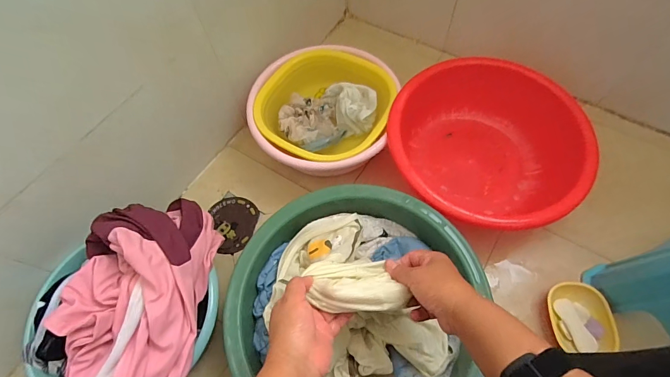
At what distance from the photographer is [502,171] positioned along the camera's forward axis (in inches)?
29.41

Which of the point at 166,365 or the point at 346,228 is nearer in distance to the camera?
the point at 166,365

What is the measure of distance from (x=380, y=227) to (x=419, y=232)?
67 mm

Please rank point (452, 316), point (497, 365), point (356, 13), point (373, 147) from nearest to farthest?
point (497, 365), point (452, 316), point (373, 147), point (356, 13)

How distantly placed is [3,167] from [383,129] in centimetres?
57.4

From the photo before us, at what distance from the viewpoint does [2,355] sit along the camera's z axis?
1.963 ft

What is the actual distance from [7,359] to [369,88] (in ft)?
2.701

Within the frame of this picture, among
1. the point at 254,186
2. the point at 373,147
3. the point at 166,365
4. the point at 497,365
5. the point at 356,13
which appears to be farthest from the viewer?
the point at 356,13

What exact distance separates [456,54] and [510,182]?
40.1 cm

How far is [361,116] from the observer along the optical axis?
70.9 cm

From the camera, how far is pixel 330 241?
556 millimetres

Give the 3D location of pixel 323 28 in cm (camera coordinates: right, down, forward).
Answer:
(-3.2, -44.3, 97.3)

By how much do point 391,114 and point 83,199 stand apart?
0.559 meters

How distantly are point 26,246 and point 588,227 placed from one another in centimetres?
100.4

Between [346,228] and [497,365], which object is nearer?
[497,365]

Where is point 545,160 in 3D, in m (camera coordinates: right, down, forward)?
(0.440, -0.058, 0.734)

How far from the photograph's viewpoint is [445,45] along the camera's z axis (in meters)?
0.925

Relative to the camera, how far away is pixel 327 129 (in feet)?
2.348

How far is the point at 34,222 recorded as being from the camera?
52.5 centimetres

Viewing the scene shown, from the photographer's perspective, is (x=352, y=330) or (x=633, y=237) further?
(x=633, y=237)

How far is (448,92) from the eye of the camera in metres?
0.826

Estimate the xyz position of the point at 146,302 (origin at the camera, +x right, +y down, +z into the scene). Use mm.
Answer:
(-245, 148, 458)

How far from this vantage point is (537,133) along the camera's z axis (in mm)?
735
